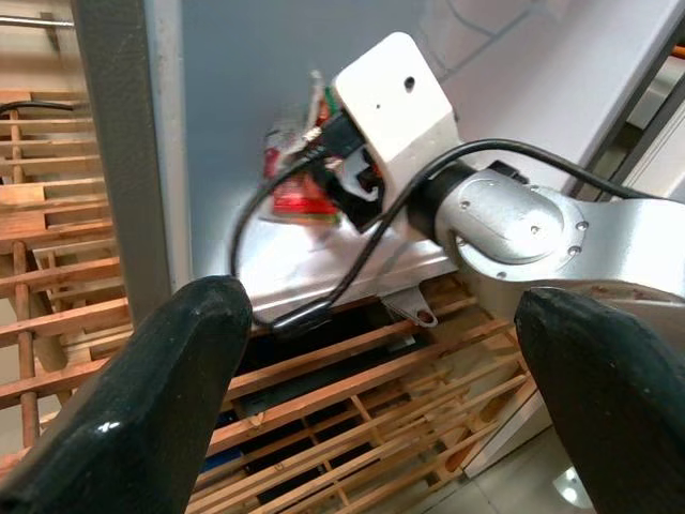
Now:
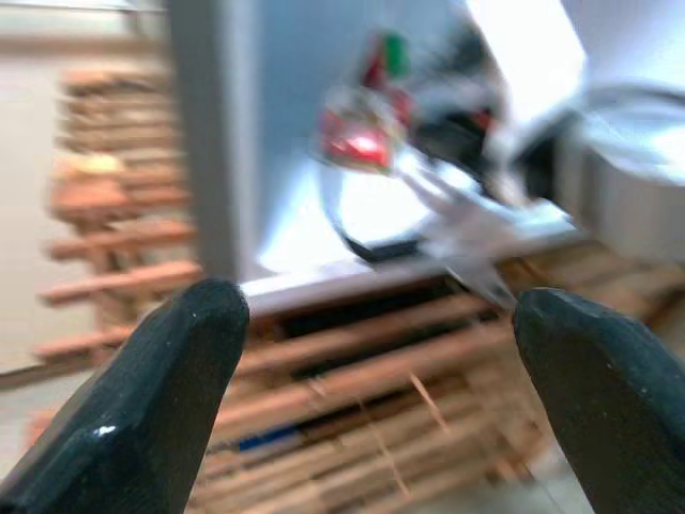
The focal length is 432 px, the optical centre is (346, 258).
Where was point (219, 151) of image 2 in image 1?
[148, 199]
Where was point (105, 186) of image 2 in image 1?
[28, 217]
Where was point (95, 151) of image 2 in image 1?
[16, 181]
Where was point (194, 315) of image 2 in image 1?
on the gripper
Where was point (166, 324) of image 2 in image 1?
on the gripper
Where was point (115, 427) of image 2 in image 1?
on the gripper
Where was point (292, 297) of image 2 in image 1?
hidden
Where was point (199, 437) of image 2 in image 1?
on the gripper
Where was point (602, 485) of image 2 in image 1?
on the gripper
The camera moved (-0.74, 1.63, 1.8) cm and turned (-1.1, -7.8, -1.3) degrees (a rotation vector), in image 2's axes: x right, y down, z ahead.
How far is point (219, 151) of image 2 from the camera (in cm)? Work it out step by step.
In image 1: (148, 199)
Lens distortion: small
Without the rotation = (148, 199) rotated by (1.1, 7.8, 1.3) degrees = (216, 190)
Parallax in y = 190 - 151 = 39 px
Pixels from centre = 190 - 258 = -68 px
Depth = (focal length × move down - pixels from centre × move ahead) / parallax = (432 × 1.63 - (-68) × 1.8) / 39 = (704.16 - (-122.4)) / 39 = 826.56 / 39 = 21.2 cm
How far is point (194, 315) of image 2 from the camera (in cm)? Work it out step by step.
In image 1: it moves with the camera, so can't triangulate
Estimated depth ≈ 7.5 cm
